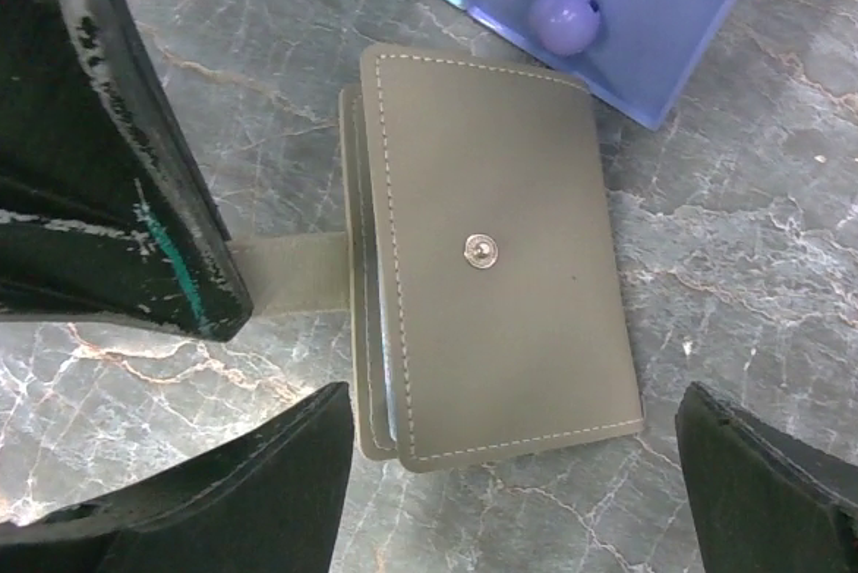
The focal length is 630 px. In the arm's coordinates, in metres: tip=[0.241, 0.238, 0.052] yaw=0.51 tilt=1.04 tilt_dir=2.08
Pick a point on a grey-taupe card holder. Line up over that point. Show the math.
Grey-taupe card holder: pixel (498, 321)
Spot straight below the gripper: (516, 396)
Error right in the picture: about -0.005 m
Error up in the picture: about 0.019 m
Picture right, in the arm's axes = (cos(yaw), sin(yaw)) = (cos(0.51), sin(0.51)) = (0.873, 0.488)
Picture up, in the arm's axes = (-sin(yaw), cos(yaw)) = (-0.488, 0.873)
Move = error right * picture right + error up * picture up = -0.005 * (0.873, 0.488) + 0.019 * (-0.488, 0.873) = (-0.014, 0.014) m
Goal = tip + move = (0.241, 0.238) + (-0.014, 0.014) = (0.227, 0.252) m
Distance to move = sqrt((-0.014)^2 + 0.014^2) = 0.01980 m
Lined up before the move (within 0.02 m)? 0.01980 < 0.02, so yes
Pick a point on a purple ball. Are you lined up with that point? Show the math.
Purple ball: pixel (564, 13)
Spot straight below the gripper: (516, 396)
Error right in the picture: about 0.012 m
Error up in the picture: about 0.097 m
Picture right, in the arm's axes = (cos(yaw), sin(yaw)) = (cos(0.51), sin(0.51)) = (0.873, 0.488)
Picture up, in the arm's axes = (-sin(yaw), cos(yaw)) = (-0.488, 0.873)
Move = error right * picture right + error up * picture up = 0.012 * (0.873, 0.488) + 0.097 * (-0.488, 0.873) = (-0.037, 0.091) m
Goal = tip + move = (0.241, 0.238) + (-0.037, 0.091) = (0.204, 0.329) m
Distance to move = sqrt((-0.037)^2 + 0.091^2) = 0.098 m
Lined up (within 0.02 m)? 0.098 >= 0.02, so no
